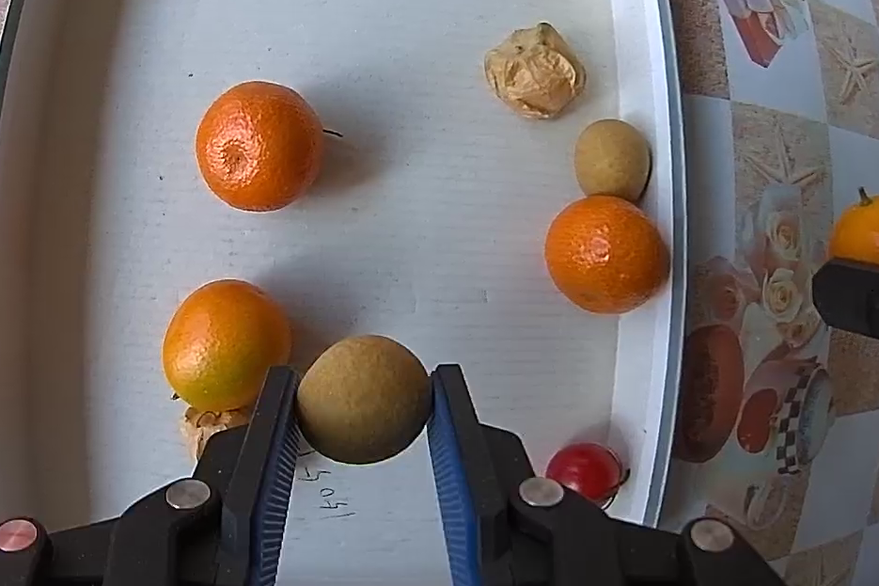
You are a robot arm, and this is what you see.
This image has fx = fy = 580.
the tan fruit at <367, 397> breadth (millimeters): 26
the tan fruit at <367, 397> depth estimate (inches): 4.1
